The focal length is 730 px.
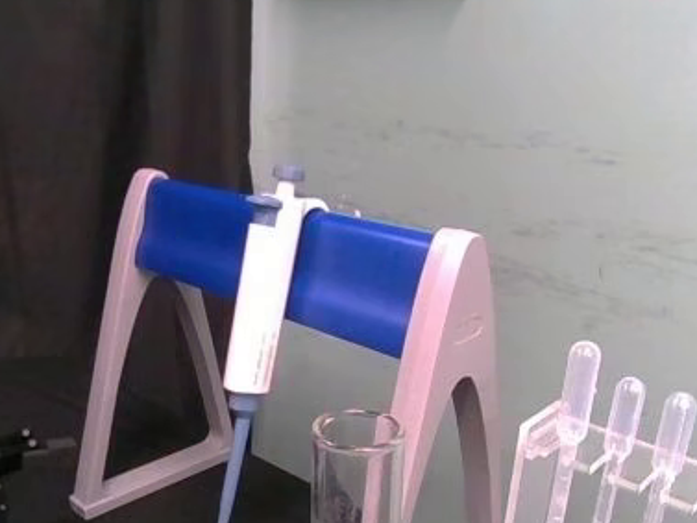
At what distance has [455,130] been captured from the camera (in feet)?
2.709

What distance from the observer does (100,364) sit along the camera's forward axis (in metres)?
0.562

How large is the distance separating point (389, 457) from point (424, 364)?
0.809 ft

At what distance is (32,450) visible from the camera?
1.451 feet

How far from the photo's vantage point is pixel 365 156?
906 mm

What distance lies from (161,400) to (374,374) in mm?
307

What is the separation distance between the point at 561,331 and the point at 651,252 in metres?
0.125

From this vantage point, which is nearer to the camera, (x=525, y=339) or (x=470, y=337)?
(x=470, y=337)

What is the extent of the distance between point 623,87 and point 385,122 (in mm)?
270

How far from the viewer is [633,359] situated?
74.8cm

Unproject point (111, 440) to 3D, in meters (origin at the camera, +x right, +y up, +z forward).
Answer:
(-0.238, -0.181, 0.705)

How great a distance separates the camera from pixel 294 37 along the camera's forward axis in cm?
93.4

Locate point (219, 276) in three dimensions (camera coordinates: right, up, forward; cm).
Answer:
(-8.8, -1.0, 48.8)

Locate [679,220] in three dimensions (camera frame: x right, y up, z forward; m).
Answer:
(0.304, 0.036, 0.701)

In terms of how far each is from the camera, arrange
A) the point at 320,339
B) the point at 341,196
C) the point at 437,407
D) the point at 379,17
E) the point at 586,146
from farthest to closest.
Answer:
the point at 320,339, the point at 341,196, the point at 379,17, the point at 586,146, the point at 437,407

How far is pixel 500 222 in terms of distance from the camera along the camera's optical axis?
81.3 centimetres

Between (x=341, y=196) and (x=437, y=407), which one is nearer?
(x=437, y=407)

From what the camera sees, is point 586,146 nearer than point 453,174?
Yes

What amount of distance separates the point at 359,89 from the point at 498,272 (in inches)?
10.80

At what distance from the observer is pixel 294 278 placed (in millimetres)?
445

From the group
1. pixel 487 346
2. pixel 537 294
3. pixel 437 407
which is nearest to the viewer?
pixel 437 407

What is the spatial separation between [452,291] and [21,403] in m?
0.577

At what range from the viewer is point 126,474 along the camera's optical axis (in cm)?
61.2
